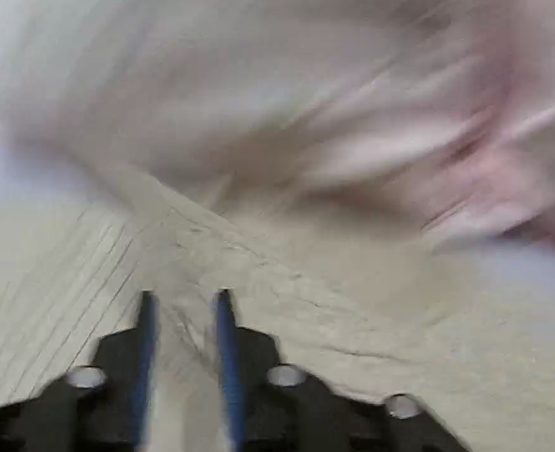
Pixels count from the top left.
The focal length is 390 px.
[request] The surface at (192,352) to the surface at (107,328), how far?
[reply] It comes to 0.061 meters.
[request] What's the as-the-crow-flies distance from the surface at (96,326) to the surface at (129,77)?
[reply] It comes to 0.166 meters.
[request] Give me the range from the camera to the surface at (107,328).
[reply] Close to 0.224 meters.
